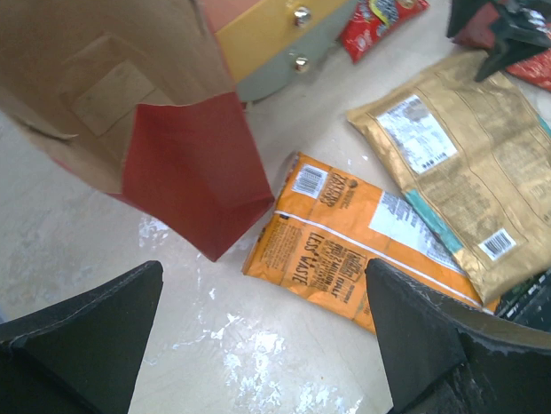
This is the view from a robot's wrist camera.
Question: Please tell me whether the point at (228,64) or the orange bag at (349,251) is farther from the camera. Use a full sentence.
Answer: For the point at (228,64) versus the orange bag at (349,251), the deeper object is the orange bag at (349,251).

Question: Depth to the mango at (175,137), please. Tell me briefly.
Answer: There isn't a mango in this view.

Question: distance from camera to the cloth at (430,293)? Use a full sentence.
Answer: I'd need a view that shows the cloth, and this one doesn't.

